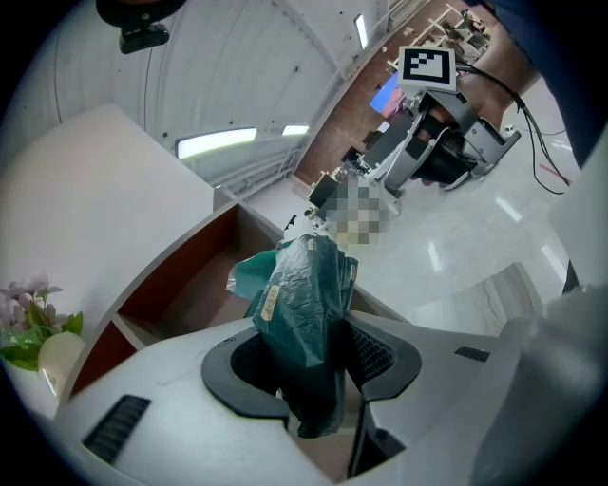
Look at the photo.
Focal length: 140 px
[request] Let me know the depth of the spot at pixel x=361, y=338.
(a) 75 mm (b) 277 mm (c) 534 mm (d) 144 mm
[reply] (a) 75 mm
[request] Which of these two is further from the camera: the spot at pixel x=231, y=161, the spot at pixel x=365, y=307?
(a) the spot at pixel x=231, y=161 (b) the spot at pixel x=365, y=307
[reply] (a) the spot at pixel x=231, y=161
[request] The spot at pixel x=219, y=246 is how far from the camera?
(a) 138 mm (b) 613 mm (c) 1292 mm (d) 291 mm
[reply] (d) 291 mm
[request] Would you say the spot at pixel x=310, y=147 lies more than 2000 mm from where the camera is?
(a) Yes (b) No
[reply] (a) Yes
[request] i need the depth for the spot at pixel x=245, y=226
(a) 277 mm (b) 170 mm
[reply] (a) 277 mm
